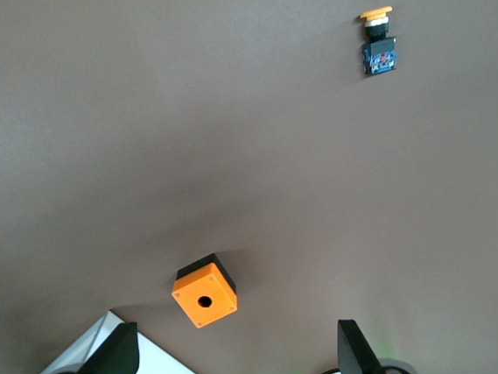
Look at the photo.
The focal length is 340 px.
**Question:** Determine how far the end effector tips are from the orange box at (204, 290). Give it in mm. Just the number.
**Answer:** 358

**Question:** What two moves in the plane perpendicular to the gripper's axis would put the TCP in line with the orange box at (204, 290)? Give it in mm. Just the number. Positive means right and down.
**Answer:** -70, 109

